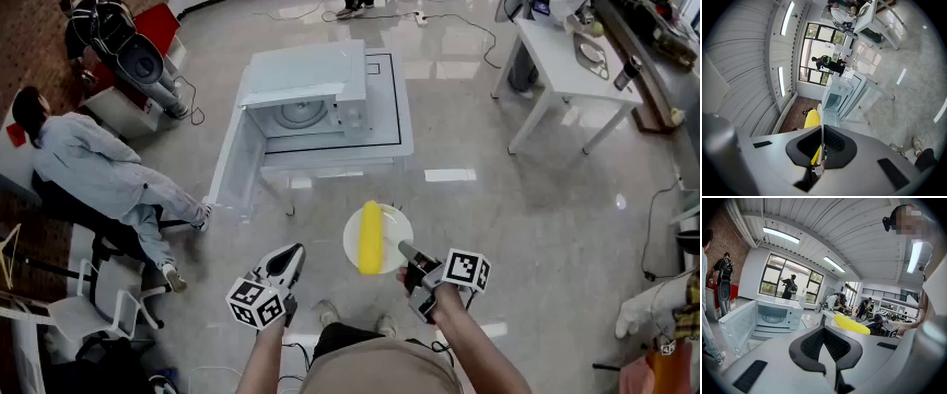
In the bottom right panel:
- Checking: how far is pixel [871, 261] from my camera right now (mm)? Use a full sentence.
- Measured from the camera, pixel [871, 261] is 1636 millimeters away.
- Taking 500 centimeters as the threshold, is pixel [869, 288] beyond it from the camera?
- Yes.
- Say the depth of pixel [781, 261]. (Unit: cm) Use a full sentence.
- Relative to the camera, pixel [781, 261] sits at a depth of 264.2 centimeters.
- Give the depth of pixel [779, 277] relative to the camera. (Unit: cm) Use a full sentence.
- Pixel [779, 277] appears at a camera distance of 276.0 centimeters.
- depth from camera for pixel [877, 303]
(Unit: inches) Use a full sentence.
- The depth of pixel [877, 303] is 220.8 inches.
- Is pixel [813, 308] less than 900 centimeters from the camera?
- Yes.
